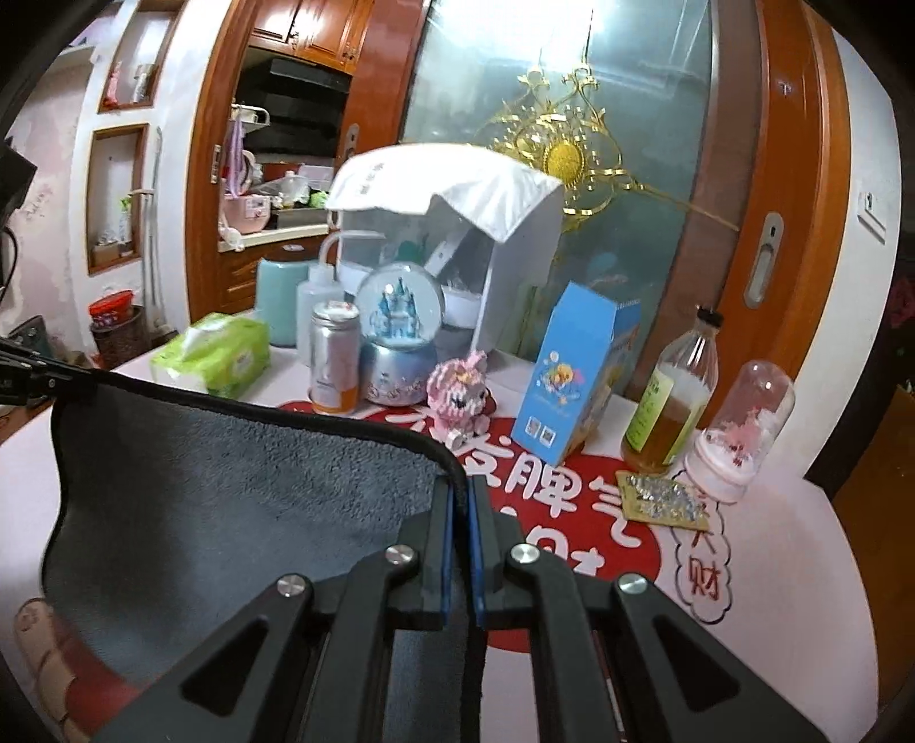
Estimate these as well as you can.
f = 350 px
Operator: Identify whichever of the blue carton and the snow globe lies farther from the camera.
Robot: the snow globe
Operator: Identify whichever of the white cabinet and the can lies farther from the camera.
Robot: the white cabinet
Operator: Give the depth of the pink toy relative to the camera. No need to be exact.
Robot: 13 inches
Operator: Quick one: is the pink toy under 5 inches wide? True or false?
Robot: true
